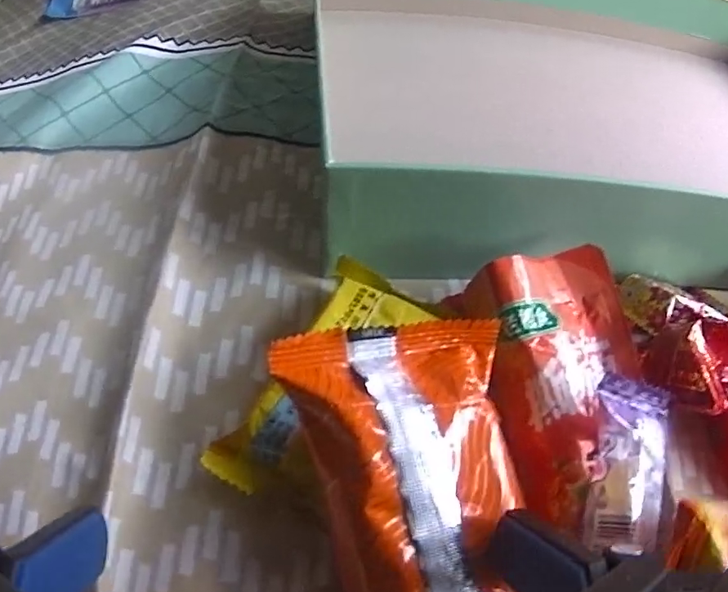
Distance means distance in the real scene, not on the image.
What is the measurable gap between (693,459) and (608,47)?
29.9 cm

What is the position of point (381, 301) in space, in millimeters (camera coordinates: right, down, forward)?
(6, 2, 213)

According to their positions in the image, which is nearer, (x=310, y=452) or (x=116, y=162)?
(x=310, y=452)

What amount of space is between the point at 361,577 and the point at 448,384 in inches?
2.32

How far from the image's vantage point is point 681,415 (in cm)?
21.3

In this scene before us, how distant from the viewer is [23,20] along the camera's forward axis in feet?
1.300

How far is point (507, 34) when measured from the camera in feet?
1.218

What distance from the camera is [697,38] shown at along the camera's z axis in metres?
0.390

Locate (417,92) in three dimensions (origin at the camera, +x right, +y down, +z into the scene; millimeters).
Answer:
(30, -110, 317)

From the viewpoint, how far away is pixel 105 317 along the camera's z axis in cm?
22.5

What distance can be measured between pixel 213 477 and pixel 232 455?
0.015m

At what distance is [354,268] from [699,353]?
0.129m

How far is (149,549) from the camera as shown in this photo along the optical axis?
172 millimetres

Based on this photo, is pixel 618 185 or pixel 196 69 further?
pixel 196 69

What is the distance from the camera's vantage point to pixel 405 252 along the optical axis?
0.748 feet

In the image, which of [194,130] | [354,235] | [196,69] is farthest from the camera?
[196,69]

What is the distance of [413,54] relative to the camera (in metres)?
0.343

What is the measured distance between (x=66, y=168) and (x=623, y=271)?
0.266 meters

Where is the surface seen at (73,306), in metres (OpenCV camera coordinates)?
(-0.117, 0.002, 0.227)

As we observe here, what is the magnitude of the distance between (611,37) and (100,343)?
15.49 inches

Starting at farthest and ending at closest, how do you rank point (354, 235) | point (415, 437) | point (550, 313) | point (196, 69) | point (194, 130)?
point (196, 69), point (194, 130), point (354, 235), point (550, 313), point (415, 437)

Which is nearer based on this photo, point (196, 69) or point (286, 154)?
point (286, 154)

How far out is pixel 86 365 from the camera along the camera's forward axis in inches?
8.32
